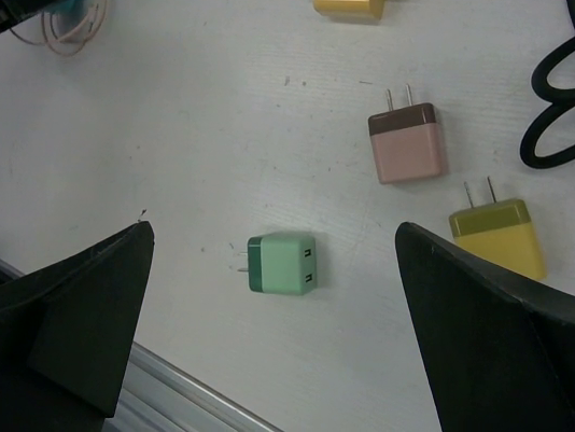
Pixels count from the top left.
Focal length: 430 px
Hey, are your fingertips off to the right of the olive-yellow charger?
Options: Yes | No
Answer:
No
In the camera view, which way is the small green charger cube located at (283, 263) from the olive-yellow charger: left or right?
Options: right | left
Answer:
left
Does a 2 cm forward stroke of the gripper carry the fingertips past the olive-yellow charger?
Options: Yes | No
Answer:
No
